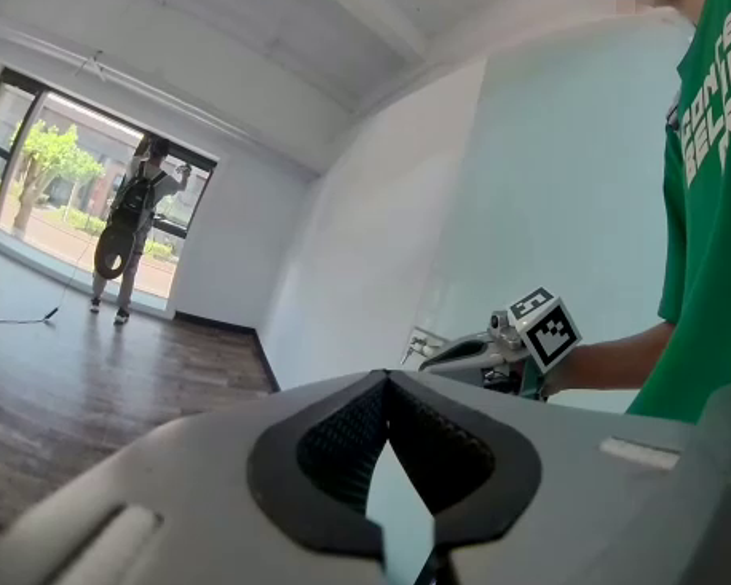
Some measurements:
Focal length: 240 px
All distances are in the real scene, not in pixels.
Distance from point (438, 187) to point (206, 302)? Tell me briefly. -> The distance of point (206, 302) from point (438, 187) is about 2.64 metres.
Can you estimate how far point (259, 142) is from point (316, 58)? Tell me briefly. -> From point (316, 58) to point (259, 142) it is 1.22 metres.
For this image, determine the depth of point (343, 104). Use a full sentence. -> The estimated depth of point (343, 104) from the camera is 2.42 metres.
